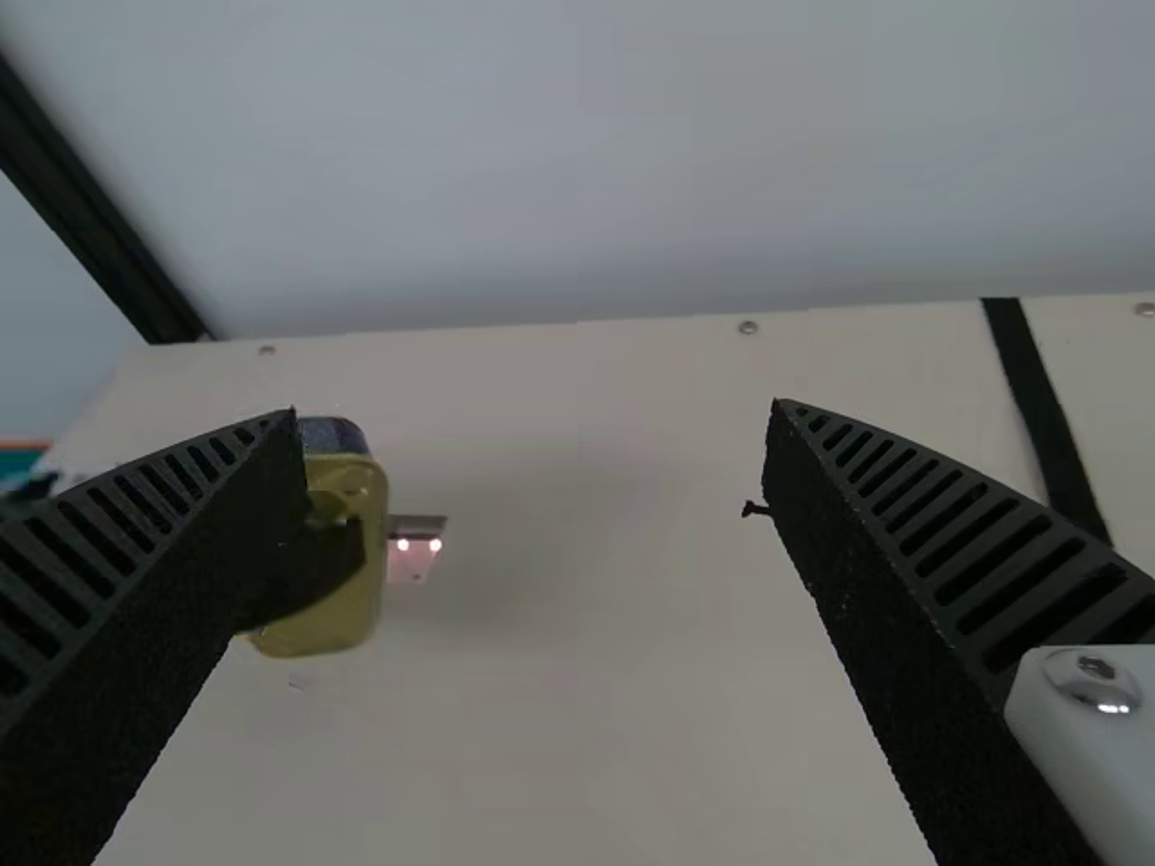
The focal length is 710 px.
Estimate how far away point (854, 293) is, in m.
0.576
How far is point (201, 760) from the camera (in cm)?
39.7
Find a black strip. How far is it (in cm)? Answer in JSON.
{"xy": [42, 166], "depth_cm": 60.3}
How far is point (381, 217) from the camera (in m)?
0.616
